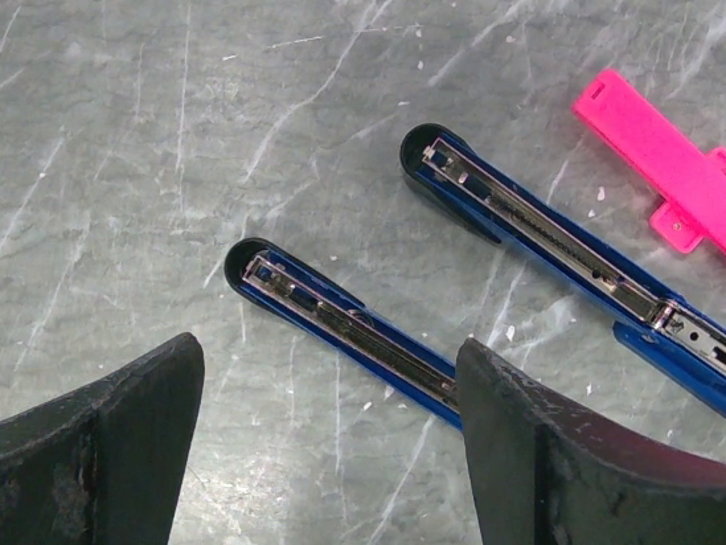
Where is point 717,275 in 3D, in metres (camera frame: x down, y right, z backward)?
(0.002, 0.178, -0.288)

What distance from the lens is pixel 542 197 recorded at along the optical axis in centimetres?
28.6

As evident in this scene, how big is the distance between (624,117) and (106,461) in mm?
259

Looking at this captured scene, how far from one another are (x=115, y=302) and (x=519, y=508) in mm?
242

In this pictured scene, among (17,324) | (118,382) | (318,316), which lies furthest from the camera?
(17,324)

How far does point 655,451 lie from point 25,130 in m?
0.307

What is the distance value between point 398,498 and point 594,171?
0.191 metres

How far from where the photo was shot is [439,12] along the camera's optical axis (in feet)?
0.934

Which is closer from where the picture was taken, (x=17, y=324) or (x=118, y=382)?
(x=118, y=382)

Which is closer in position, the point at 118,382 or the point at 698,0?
the point at 118,382

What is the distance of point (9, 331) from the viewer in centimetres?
28.2

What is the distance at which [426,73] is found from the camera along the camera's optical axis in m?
0.285

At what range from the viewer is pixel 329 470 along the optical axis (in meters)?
0.285

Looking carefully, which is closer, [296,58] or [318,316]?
[318,316]

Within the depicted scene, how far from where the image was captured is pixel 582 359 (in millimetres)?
287

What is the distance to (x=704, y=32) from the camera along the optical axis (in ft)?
0.943

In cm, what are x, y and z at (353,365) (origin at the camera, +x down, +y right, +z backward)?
(4.6, -0.5, -28.5)

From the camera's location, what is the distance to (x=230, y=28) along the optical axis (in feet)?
0.928

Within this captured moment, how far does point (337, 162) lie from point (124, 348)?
0.465 feet

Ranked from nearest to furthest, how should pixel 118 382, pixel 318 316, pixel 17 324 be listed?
pixel 118 382
pixel 318 316
pixel 17 324

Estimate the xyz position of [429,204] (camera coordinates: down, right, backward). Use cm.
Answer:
(-3.4, 3.3, -28.5)

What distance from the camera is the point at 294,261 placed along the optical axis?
0.273 m

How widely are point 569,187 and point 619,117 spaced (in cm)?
4.0
